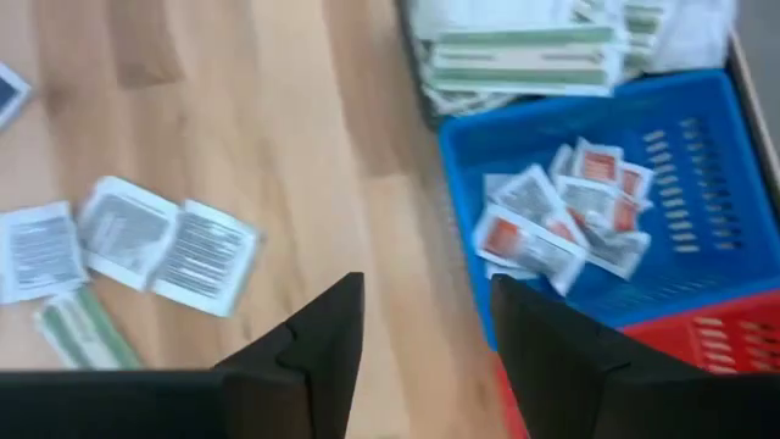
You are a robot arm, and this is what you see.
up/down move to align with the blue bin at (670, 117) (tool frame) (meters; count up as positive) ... 0.03
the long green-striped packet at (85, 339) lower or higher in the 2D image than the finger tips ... lower
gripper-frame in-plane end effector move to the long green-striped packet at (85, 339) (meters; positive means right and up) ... -0.18, -0.08
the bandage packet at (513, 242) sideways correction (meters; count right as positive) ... 0.06
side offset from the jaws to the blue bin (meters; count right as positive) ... 0.15
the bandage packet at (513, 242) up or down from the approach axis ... down
